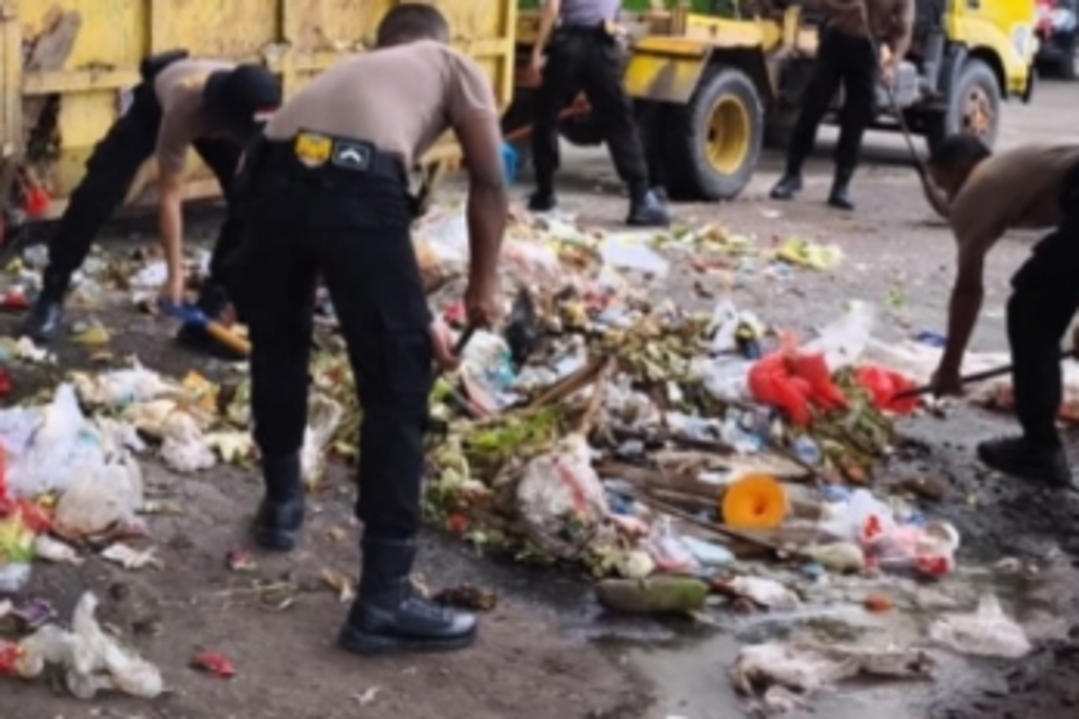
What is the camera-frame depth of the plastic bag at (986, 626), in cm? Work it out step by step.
Edges: (928, 631), (1025, 631)
Actual size parallel to the image plane: about 24.0 cm
Size in pixels = 1025 - 928 = 97 px
Focal length: about 1880 px
Distance = focal length * actual size / size in pixels = 1880 * 24.0 / 97 = 465.2 cm
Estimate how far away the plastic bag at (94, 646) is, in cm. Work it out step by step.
Edges: (16, 667), (157, 667)
Actual size parallel to the image plane: about 31.2 cm
Size in pixels = 157 - 16 = 141 px
Distance = focal length * actual size / size in pixels = 1880 * 31.2 / 141 = 416.0 cm
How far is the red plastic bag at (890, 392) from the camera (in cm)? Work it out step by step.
Edges: (854, 367), (914, 407)
Actual size parallel to the image plane: about 25.3 cm
Size in pixels = sqrt((914 - 854)^2 + (407 - 367)^2) = 72 px
Distance = focal length * actual size / size in pixels = 1880 * 25.3 / 72 = 660.6 cm
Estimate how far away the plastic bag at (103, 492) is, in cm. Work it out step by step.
Edges: (56, 498), (143, 498)
Actual size parallel to the image plane: about 23.5 cm
Size in pixels = 143 - 56 = 87 px
Distance = focal length * actual size / size in pixels = 1880 * 23.5 / 87 = 507.8 cm
